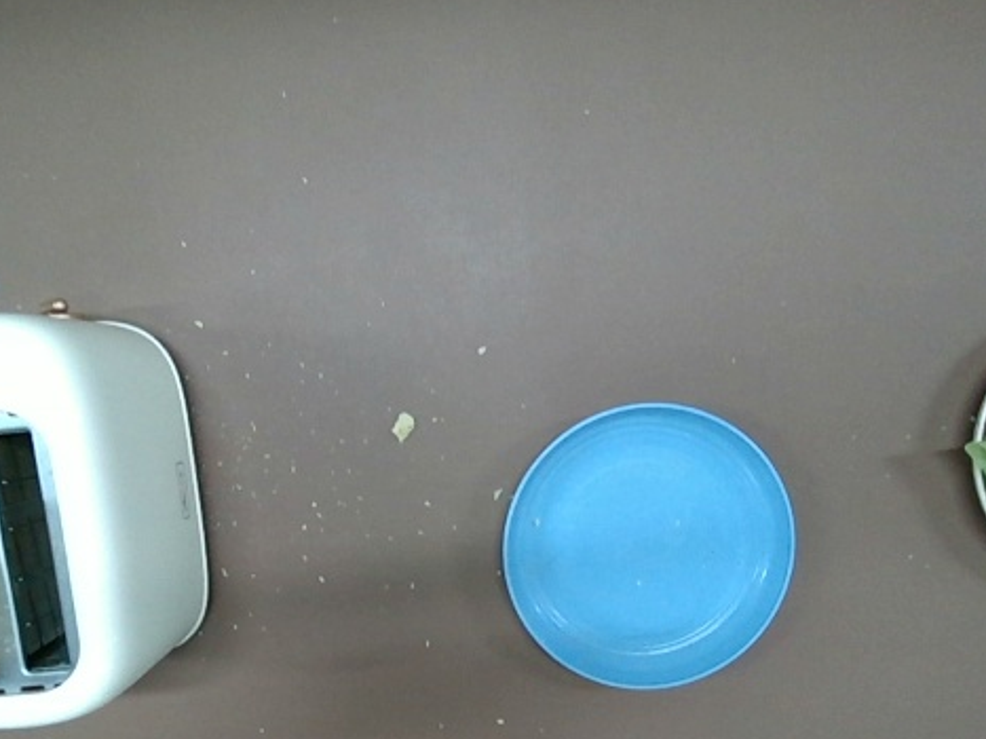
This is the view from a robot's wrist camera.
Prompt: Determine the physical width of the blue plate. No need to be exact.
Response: 199 millimetres

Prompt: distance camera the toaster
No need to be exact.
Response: 414 millimetres

